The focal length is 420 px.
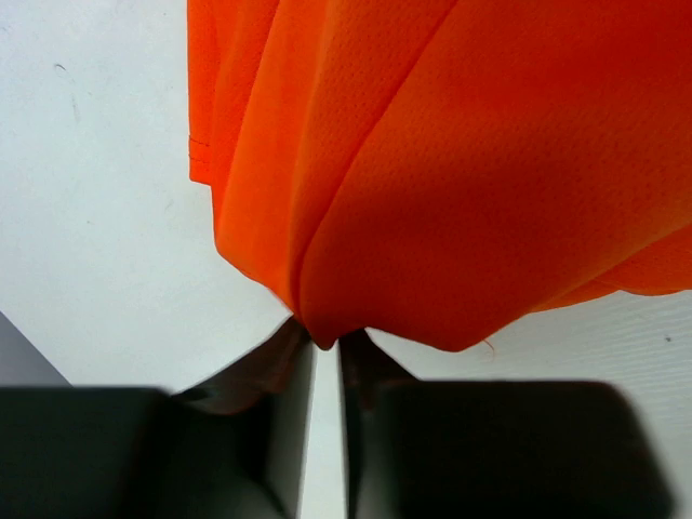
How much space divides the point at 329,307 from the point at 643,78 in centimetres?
7.5

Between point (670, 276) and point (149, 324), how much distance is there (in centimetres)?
23.4

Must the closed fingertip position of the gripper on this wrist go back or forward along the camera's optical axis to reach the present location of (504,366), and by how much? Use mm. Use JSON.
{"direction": "forward", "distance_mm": 19}

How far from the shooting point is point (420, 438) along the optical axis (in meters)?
0.031

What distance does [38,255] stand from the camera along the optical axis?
23.9cm

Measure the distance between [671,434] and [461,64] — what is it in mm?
167

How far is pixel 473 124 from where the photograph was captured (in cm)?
7.6

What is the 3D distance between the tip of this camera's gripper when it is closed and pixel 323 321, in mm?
43

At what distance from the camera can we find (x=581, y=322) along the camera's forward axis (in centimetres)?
14.8

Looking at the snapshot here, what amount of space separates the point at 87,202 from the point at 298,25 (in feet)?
0.528

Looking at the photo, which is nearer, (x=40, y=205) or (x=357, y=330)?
(x=357, y=330)

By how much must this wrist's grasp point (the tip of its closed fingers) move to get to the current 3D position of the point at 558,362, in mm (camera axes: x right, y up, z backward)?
(88, -20, -10)

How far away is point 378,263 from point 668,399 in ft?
0.443

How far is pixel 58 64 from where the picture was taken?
168 mm

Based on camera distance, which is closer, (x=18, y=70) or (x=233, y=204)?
(x=233, y=204)

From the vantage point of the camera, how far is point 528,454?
3.0 cm

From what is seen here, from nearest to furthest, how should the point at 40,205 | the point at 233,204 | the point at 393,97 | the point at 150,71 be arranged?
the point at 393,97 → the point at 233,204 → the point at 150,71 → the point at 40,205

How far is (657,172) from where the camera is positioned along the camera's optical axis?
0.072 metres

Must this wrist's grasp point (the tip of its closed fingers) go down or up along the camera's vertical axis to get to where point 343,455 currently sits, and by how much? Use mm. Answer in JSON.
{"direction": "down", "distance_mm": 89}

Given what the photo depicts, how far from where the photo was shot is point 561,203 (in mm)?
78

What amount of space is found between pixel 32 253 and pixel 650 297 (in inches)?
11.69

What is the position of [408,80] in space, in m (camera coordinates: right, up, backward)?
(0.012, 0.033, -0.076)

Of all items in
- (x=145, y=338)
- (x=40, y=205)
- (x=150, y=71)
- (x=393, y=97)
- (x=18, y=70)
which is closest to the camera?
(x=393, y=97)

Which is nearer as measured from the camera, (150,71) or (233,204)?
(233,204)

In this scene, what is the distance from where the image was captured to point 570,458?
30mm

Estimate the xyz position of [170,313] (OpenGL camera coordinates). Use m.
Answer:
(-0.091, -0.025, -0.224)

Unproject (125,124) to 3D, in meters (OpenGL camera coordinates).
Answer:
(-0.089, 0.058, -0.172)
